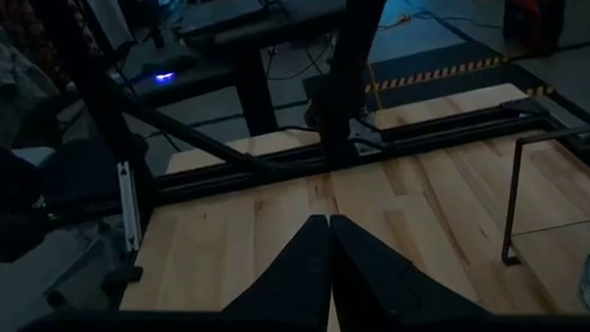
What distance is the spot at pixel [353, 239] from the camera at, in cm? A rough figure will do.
9 centimetres

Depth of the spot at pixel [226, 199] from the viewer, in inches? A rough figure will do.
28 inches

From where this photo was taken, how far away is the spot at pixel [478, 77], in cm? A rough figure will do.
265 centimetres

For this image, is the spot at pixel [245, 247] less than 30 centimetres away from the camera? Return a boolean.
false

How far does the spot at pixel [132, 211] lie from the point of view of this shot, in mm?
653 millimetres

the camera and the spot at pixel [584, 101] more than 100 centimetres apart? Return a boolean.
true

